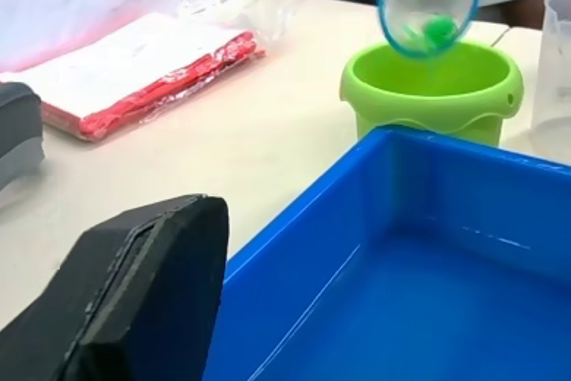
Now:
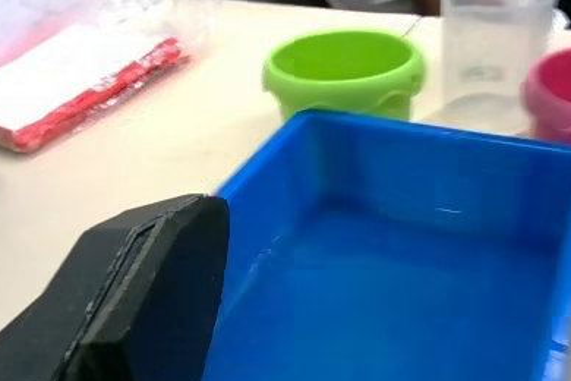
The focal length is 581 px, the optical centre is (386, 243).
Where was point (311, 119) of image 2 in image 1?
[390, 136]
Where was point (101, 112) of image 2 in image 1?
[170, 104]
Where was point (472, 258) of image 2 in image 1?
[560, 311]
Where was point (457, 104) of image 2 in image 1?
[546, 127]
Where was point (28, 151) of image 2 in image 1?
[93, 140]
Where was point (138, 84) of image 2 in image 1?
[209, 78]
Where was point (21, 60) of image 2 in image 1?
[97, 45]
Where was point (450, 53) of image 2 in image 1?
[546, 71]
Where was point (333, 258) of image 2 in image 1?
[401, 294]
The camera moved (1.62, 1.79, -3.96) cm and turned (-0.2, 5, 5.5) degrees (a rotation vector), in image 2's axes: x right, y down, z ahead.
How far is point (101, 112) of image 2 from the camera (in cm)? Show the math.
Match in image 1: (170, 104)
Lens distortion: small
Corrected for the turn = (170, 104) rotated by (0.2, -5, -5.5) degrees = (97, 121)
Disparity in y = 121 − 112 = 9 px, too small to triangulate
Estimated depth ≈ 57.1 cm
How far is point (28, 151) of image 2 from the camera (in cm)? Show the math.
Match in image 1: (93, 140)
Lens distortion: small
Corrected for the turn = (93, 140) rotated by (0.2, -5, -5.5) degrees = (17, 165)
Disparity in y = 165 − 151 = 14 px
Pixels from centre = 165 − 243 = -78 px
Depth = (focal length × move down − pixels from centre × move ahead) / disparity = (581 × 1.79 − (-78) × (-3.96)) / 14 = (1039.99 − 308.88) / 14 = 731.11 / 14 = 52.2 cm
